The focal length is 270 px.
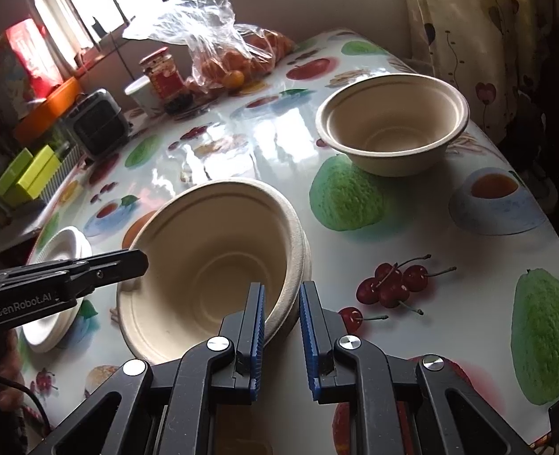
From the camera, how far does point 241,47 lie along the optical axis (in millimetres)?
429

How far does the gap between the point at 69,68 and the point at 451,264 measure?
1103mm

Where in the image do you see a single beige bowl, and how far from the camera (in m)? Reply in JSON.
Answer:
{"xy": [394, 122], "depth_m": 0.241}

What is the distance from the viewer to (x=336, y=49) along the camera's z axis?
43.0 cm

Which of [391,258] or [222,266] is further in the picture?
[222,266]

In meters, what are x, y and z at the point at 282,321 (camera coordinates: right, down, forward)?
(0.001, 0.043, 0.119)

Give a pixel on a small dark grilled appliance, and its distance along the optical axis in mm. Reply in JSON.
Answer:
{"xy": [99, 129], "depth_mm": 452}

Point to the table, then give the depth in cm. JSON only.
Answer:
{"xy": [447, 237], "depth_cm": 16.5}

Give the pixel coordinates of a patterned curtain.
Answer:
(470,6)

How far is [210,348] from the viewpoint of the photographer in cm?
7.7

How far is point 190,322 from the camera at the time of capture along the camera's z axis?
177mm

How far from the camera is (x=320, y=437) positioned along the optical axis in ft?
0.40

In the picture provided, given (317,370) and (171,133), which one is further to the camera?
(171,133)

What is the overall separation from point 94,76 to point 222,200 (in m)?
0.86

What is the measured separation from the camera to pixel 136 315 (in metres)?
0.15

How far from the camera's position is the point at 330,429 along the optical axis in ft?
0.40

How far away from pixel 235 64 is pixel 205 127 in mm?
153

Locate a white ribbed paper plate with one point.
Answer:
(51,329)

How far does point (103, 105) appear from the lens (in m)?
0.43

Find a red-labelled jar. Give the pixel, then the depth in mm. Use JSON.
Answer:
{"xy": [161, 73], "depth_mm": 423}

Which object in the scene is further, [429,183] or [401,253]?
[429,183]

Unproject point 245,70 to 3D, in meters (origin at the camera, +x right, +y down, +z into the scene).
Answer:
(-0.062, -0.287, 0.440)

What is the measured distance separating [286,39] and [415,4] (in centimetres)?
34.8
